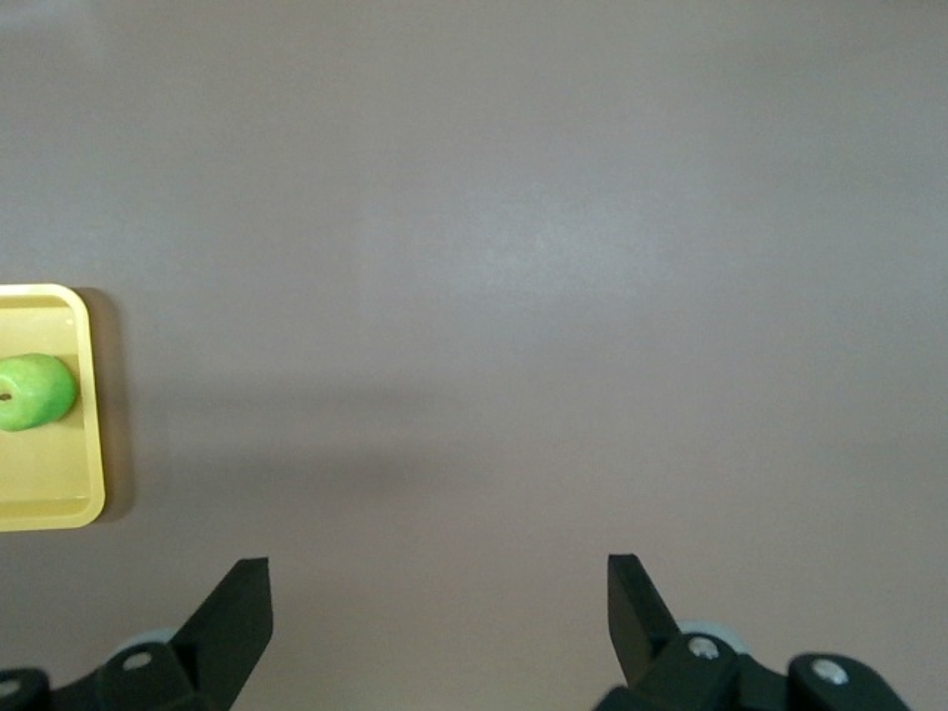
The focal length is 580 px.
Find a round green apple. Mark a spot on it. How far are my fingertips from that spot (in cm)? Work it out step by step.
Where the fingertips would meet: at (439, 566), depth ≈ 16.4 cm
Round green apple: at (37, 385), depth ≈ 56.3 cm
Ahead = object depth - fingertip depth = 56.3 - 16.4 = 39.9 cm
Right of the fingertips ≈ -42.6 cm
Down from the fingertips ≈ -3.2 cm
Total distance = √(ahead² + right² + down²) = √(39.9² + (-42.6)² + (-3.2)²) = 58.5 cm
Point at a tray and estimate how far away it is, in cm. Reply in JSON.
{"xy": [51, 462], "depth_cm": 63.6}
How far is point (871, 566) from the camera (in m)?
0.687
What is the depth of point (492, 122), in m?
0.623
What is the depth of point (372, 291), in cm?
63.6
